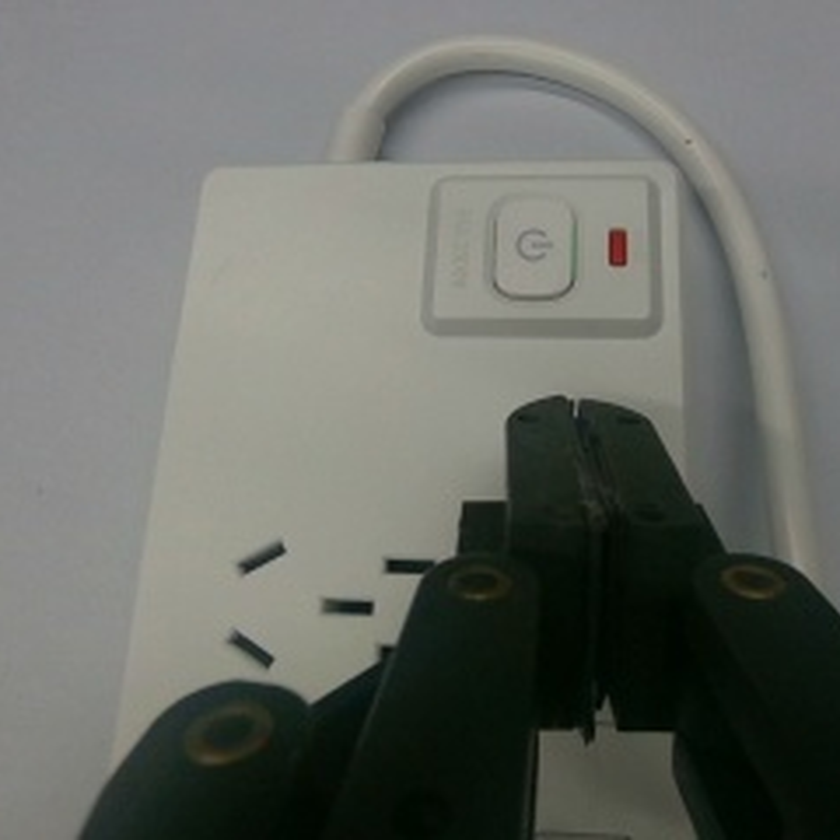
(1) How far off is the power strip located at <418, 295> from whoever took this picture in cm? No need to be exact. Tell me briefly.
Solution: Maybe 13 centimeters.
